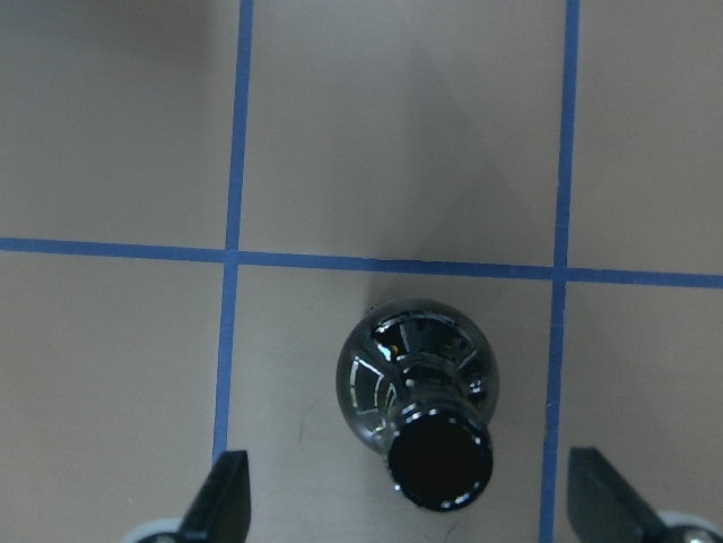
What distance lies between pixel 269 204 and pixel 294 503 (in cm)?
22.0

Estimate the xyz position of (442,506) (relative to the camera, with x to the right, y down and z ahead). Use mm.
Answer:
(19, 59, 131)

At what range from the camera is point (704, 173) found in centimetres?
37.7

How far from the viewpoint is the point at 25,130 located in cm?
38.9

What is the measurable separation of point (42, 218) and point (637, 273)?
17.29 inches

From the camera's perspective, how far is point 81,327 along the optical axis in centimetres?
38.6

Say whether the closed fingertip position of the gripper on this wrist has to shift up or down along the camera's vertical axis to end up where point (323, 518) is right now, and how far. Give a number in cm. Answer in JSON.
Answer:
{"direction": "down", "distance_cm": 12.2}

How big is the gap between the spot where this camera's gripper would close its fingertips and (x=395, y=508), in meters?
0.247

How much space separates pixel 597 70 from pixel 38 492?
515 mm

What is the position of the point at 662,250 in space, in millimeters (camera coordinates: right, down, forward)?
(214, -14, 377)

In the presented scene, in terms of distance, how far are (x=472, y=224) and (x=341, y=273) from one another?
0.334 ft

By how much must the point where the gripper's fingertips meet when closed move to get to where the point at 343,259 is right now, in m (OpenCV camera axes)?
(-0.028, -0.066, 0.222)

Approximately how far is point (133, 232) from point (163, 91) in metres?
0.107

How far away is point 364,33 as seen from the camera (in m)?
0.384

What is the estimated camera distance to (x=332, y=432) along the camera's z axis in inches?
14.98

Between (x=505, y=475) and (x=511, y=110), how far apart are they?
265 millimetres

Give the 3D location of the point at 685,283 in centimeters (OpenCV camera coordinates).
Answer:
(23.0, 0.9, 37.7)

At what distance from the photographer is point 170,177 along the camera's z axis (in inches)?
15.20

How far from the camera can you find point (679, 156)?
378 millimetres

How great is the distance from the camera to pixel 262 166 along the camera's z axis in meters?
0.385

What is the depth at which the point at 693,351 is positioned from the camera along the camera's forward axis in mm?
376

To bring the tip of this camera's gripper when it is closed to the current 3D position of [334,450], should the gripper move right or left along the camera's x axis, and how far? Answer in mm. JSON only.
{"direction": "left", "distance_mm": 35}
